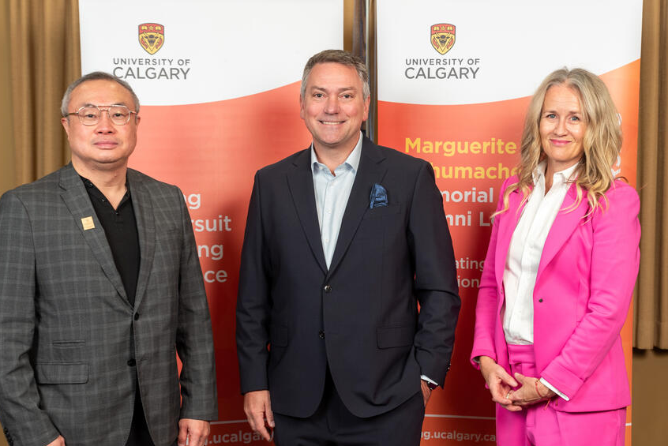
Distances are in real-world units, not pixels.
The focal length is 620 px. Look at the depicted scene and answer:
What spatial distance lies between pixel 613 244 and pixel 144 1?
6.65 feet

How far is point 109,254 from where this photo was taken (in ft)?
5.55

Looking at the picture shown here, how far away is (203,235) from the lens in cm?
263

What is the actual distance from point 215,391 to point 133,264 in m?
0.50

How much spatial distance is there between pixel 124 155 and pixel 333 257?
2.21 feet

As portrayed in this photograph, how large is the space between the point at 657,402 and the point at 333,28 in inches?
107

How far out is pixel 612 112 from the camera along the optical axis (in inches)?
73.7

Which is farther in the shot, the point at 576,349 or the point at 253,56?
the point at 253,56

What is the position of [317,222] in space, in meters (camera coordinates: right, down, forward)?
(-0.05, 0.00, 1.92)

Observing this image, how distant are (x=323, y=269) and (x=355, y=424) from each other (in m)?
0.48

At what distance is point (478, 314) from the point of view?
2.09 metres

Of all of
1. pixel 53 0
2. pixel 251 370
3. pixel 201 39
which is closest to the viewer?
pixel 251 370

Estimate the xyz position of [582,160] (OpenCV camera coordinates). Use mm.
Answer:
(792, -199, 1929)

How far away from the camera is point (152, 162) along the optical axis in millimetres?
2614

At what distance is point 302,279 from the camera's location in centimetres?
190

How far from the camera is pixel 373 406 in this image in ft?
6.06

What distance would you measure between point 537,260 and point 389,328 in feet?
1.67

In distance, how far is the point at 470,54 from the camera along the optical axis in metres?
2.56

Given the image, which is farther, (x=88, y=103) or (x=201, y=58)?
(x=201, y=58)

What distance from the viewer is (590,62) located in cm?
249

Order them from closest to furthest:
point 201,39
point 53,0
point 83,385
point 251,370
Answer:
point 83,385 < point 251,370 < point 201,39 < point 53,0

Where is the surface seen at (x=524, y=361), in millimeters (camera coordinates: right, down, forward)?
(597, 432, 1904)

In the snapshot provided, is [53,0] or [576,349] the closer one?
[576,349]
